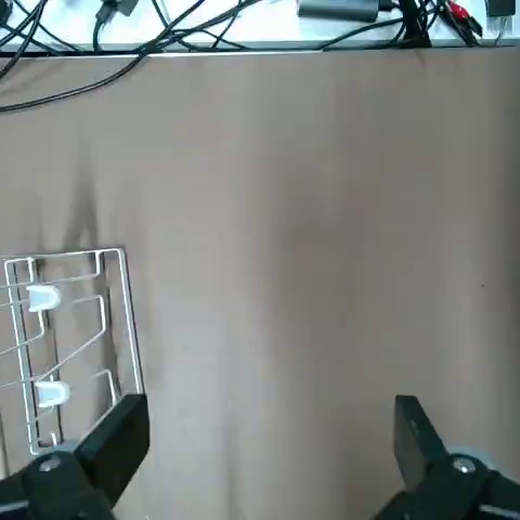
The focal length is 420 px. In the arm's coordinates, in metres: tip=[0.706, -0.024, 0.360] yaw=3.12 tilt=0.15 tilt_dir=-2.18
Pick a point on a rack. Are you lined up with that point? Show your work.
Rack: pixel (67, 326)
Going straight down, the gripper lands at: (269, 307)
Gap right in the picture: about -0.240 m
Gap up in the picture: about -0.021 m
Picture right, in the arm's axes = (cos(yaw), sin(yaw)) = (cos(3.12), sin(3.12)) = (-1.000, 0.022)
Picture up, in the arm's axes = (-sin(yaw), cos(yaw)) = (-0.022, -1.000)
Move = gap right * picture right + gap up * picture up = -0.240 * (-1.000, 0.022) + (-0.021) * (-0.022, -1.000) = (0.240, 0.016) m
Goal = tip + move = (0.706, -0.024) + (0.240, 0.016) = (0.946, -0.008) m
Distance to move = sqrt(0.240^2 + 0.016^2) = 0.241 m
Lined up (within 0.02 m)? 0.241 >= 0.02, so no
